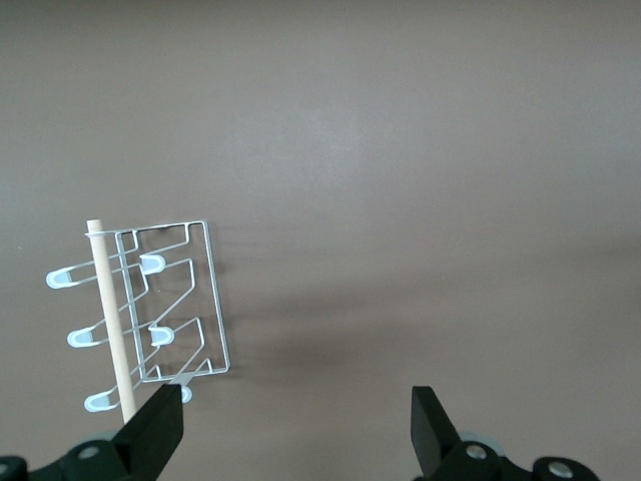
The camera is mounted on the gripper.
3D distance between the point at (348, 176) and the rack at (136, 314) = 0.371 m
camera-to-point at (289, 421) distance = 0.593 m
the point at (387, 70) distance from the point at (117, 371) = 0.499 m
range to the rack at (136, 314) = 0.573 m
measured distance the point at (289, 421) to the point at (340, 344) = 0.145 m
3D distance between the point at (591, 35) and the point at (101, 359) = 0.842 m
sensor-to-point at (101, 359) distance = 0.582 m
